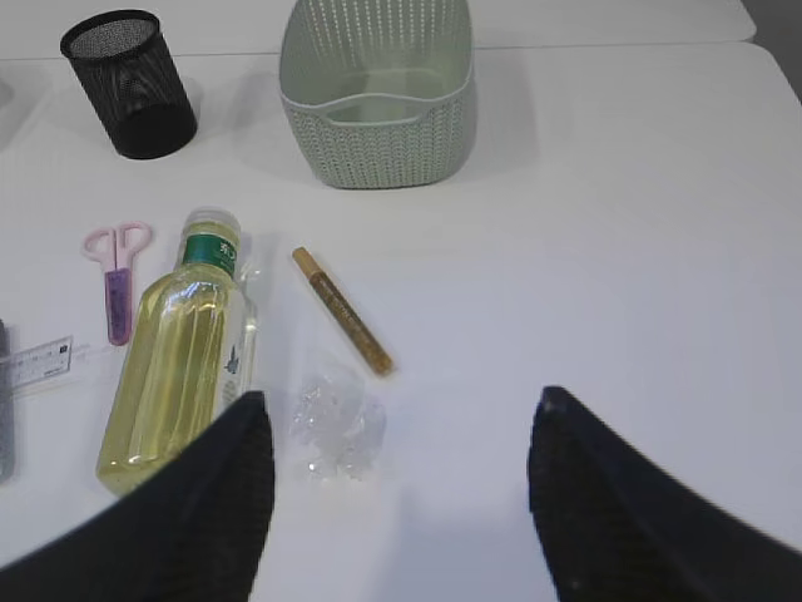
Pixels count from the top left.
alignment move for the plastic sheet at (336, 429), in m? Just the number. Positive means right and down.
(-0.035, +0.169)
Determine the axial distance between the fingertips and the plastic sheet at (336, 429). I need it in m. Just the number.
0.208
